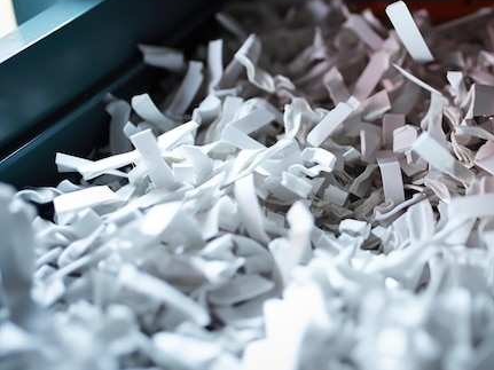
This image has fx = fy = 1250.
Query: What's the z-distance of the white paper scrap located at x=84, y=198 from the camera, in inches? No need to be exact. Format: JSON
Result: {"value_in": 24}
